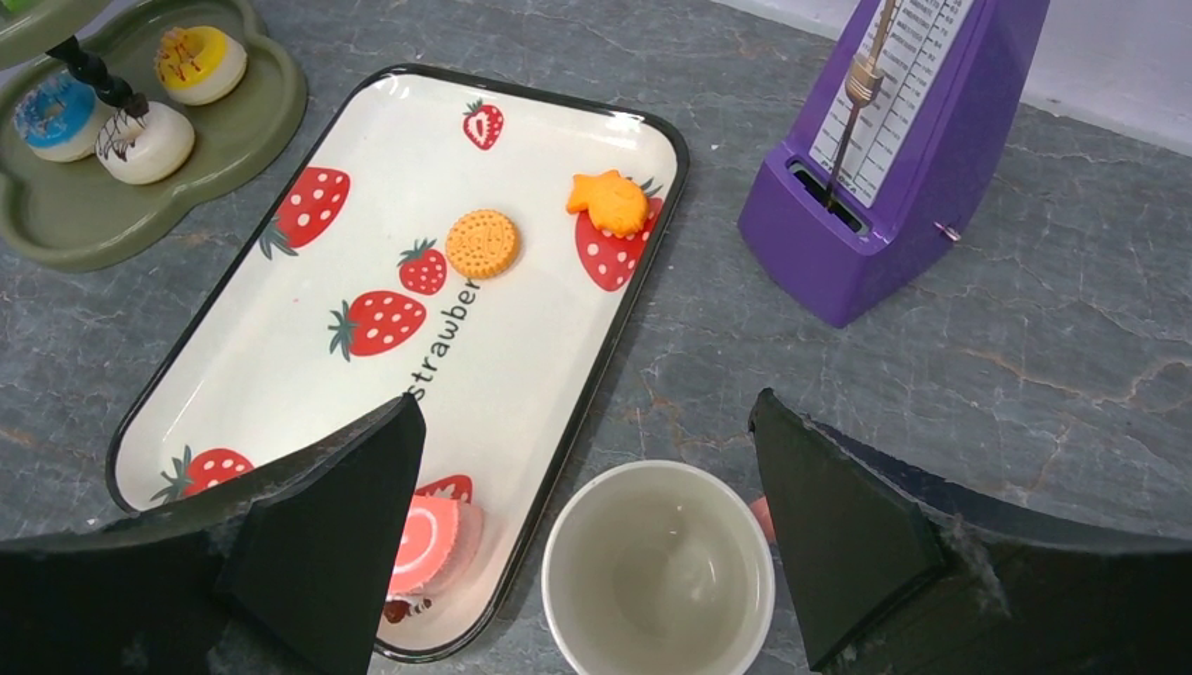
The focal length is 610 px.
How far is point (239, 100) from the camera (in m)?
0.484
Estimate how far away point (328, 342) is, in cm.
38.6
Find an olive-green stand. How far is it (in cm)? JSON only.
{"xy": [80, 221], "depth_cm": 45.2}
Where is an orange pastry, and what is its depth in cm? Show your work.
Location: (606, 196)
Endpoints: (598, 228), (620, 175)
Size in the image = √((620 - 598)² + (228 - 175)²) = 57 px
Physical size ≈ 3.7 cm
Depth = focal length × physical size / size in the image = 610 × 3.7 / 57 = 39.6 cm
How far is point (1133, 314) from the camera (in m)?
0.326
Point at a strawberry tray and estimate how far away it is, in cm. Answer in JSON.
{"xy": [340, 322], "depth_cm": 39.0}
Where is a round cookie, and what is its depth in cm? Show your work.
Location: (482, 238)
Endpoints: (446, 243), (519, 243)
Size in the image = 519 - 446 = 73 px
Physical size ≈ 4.9 cm
Depth = focal length × physical size / size in the image = 610 × 4.9 / 73 = 40.9 cm
